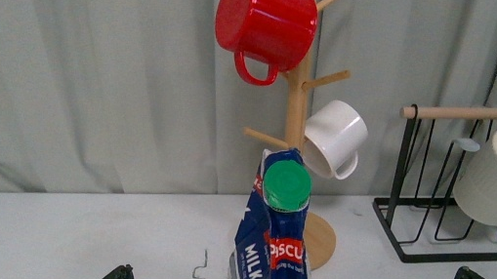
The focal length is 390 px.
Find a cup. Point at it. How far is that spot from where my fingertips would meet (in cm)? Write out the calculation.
Where the fingertips would meet: pixel (285, 269), depth ≈ 10.2 cm
Cup: pixel (265, 22), depth ≈ 32.5 cm
Ahead = object depth - fingertip depth = 32.5 - 10.2 = 22.3 cm
Right of the fingertips ≈ 0.3 cm
Down from the fingertips ≈ -15.9 cm
Distance = √(ahead² + right² + down²) = √(22.3² + 0.3² + (-15.9)²) = 27.4 cm
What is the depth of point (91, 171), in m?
0.575
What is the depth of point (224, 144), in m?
0.535
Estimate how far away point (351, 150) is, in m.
0.457
